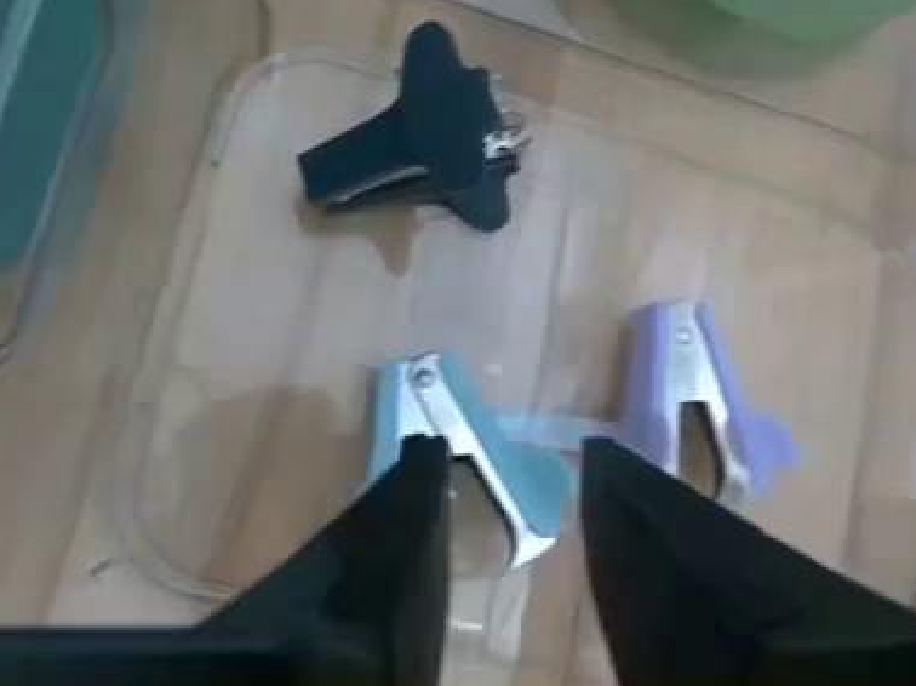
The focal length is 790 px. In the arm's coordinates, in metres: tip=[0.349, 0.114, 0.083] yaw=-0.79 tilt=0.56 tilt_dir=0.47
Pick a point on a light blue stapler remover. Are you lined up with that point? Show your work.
Light blue stapler remover: pixel (430, 403)
Spot straight below the gripper: (423, 484)
Offset right in the picture ~ -0.001 m
Offset up in the picture ~ 0.018 m
Picture right, in the arm's axes = (cos(yaw), sin(yaw)) = (cos(-0.79), sin(-0.79)) = (0.704, -0.710)
Picture up, in the arm's axes = (-sin(yaw), cos(yaw)) = (0.710, 0.704)
Move = offset right * picture right + offset up * picture up = -0.001 * (0.704, -0.710) + 0.018 * (0.710, 0.704) = (0.012, 0.013) m
Target = tip + move = (0.349, 0.114) + (0.012, 0.013) = (0.361, 0.127) m
Length of the move = sqrt(0.012**2 + 0.013**2) = 0.018 m
Lined up (within 0.02 m)? 0.018 < 0.02, so yes
